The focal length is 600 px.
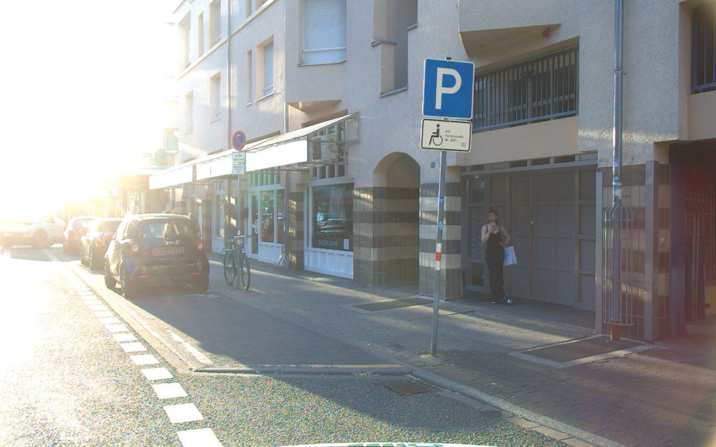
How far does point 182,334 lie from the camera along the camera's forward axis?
27.2 feet

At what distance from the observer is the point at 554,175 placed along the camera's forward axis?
10300 millimetres

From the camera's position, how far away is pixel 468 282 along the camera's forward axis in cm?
1228

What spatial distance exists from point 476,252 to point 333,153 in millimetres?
3972

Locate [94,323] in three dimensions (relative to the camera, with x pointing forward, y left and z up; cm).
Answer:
(905, 405, -149)

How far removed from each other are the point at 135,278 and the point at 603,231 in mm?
8324

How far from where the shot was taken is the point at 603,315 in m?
7.82

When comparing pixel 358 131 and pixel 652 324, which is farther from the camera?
pixel 358 131

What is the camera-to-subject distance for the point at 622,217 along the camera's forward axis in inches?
290

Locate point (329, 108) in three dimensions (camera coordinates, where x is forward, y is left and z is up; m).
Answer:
(14.46, 0.83, 2.56)

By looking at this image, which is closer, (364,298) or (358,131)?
(364,298)

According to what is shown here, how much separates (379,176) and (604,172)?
18.9 ft

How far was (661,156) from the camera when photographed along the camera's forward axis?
720 cm

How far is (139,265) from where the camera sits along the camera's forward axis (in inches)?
453

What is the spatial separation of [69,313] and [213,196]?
556 inches

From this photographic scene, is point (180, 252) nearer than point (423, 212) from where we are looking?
No

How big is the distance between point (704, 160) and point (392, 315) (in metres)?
4.92

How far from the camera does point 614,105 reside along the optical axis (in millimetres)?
7680

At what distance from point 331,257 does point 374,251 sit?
8.51 feet

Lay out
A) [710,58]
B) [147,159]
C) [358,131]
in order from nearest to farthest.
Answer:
[710,58], [358,131], [147,159]

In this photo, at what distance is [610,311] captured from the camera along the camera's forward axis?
761 centimetres

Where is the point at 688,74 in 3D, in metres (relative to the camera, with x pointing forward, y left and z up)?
(6.95, -3.75, 1.60)

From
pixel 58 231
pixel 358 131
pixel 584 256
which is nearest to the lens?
pixel 584 256
